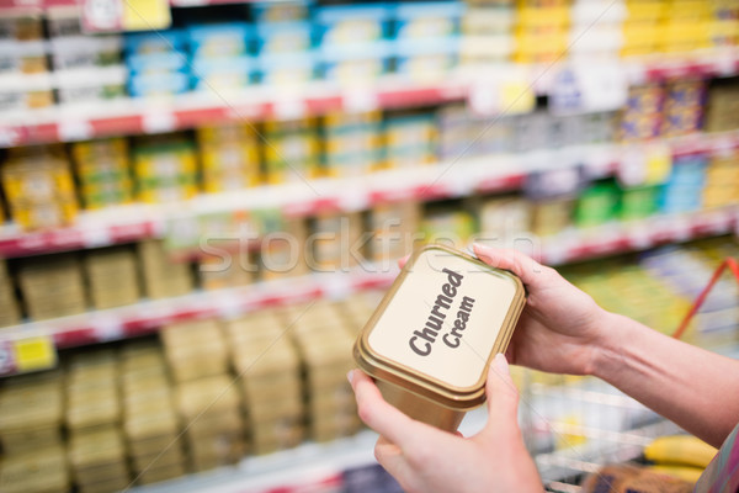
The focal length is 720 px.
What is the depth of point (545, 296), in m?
0.61
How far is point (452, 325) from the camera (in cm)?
57.3
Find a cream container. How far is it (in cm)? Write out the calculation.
Location: (440, 334)
Endpoints: (400, 408), (477, 260)
Size in pixels = √((477 − 400)² + (408 − 260)²) = 167 px
Physical size ≈ 13.0 cm
Depth = focal length × physical size / size in pixels = 720 × 13.0 / 167 = 56.0 cm
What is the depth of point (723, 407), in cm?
58.5
